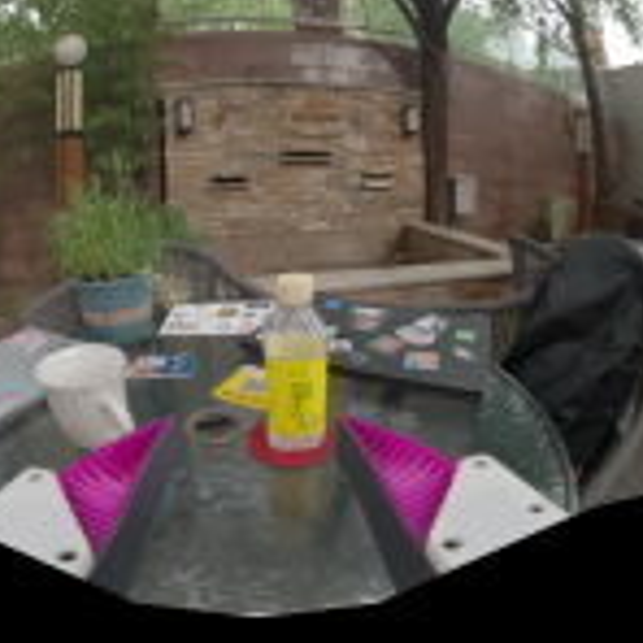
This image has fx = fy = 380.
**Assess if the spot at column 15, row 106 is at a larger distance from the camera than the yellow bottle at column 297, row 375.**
yes

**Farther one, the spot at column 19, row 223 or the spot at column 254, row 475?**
spot at column 19, row 223

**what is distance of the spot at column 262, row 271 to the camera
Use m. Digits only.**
3.58

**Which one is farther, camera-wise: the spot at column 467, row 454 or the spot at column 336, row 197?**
spot at column 336, row 197

